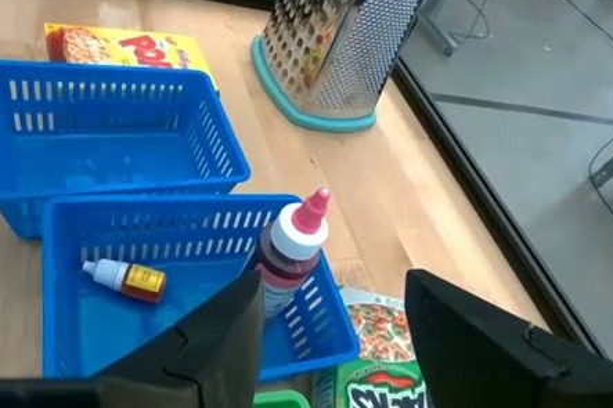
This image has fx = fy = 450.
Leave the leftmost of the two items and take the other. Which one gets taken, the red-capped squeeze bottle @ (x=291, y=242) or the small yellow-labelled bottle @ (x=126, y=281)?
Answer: the red-capped squeeze bottle
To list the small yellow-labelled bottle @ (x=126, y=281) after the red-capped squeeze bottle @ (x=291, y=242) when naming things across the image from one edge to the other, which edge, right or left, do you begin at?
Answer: right
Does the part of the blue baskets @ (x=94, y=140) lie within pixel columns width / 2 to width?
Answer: no
